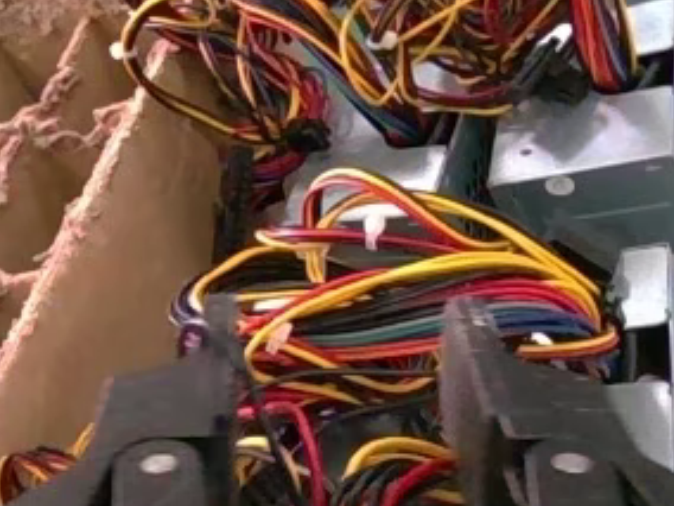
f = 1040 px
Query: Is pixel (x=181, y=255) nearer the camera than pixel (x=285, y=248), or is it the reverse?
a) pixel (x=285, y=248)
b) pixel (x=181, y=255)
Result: a) pixel (x=285, y=248)
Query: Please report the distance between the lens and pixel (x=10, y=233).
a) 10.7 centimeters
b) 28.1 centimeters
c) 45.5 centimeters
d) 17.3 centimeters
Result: c) 45.5 centimeters
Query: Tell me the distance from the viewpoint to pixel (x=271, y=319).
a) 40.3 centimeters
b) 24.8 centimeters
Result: b) 24.8 centimeters
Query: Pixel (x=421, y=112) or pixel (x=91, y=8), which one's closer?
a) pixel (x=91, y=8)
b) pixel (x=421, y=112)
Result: b) pixel (x=421, y=112)
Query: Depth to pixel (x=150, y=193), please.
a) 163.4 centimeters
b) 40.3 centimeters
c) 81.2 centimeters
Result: b) 40.3 centimeters
